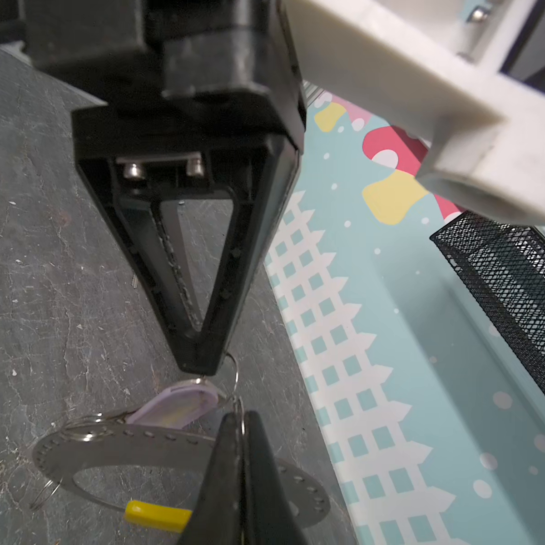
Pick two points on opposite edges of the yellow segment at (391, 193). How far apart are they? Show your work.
True size ≈ 8.1 cm
Edge pixels: (379, 181), (407, 210)
Size in pixels = √((407 - 379)² + (210 - 181)²) = 40 px
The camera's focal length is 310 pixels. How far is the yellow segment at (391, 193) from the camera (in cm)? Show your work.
Distance from the camera = focal length · true size / size in pixels = 310 · 8.1 / 40 = 62.8 cm
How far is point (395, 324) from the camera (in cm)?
55.9
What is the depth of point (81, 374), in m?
0.327
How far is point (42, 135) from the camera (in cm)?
46.3
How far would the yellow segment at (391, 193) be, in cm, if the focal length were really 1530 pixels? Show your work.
Distance from the camera = focal length · true size / size in pixels = 1530 · 8.1 / 40 = 309.8 cm
